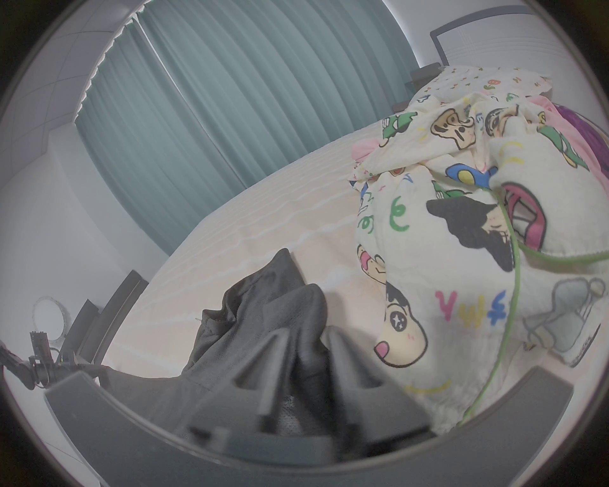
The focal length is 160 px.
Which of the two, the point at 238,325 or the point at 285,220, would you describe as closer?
the point at 238,325

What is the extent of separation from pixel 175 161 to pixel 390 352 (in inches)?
71.29

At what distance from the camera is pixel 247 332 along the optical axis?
11.8 cm

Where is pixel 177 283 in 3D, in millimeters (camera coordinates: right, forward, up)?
(-328, 355, -105)

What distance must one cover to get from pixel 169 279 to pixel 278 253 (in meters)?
0.49

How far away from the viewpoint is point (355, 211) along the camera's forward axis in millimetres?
191

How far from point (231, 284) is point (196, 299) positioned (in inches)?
3.62

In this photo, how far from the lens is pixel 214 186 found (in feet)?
4.37

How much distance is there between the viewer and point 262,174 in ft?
4.15

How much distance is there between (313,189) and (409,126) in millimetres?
230

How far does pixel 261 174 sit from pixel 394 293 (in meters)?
1.38

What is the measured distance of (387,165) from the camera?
0.13 meters

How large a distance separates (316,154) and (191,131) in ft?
3.77

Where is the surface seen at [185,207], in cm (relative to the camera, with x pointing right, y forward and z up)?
(-123.7, 146.1, 36.8)

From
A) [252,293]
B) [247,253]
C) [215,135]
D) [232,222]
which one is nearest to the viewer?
[252,293]

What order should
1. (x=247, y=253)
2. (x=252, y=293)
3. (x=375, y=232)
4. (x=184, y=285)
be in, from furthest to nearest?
(x=184, y=285), (x=247, y=253), (x=252, y=293), (x=375, y=232)

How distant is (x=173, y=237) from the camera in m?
1.70

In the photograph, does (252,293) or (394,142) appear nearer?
(394,142)

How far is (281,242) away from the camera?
22.8cm

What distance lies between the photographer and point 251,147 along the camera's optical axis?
44.15 inches

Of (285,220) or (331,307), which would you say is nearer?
(331,307)

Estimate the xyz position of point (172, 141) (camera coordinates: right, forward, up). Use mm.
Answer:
(-1135, 1038, 875)

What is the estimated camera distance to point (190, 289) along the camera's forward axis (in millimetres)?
278
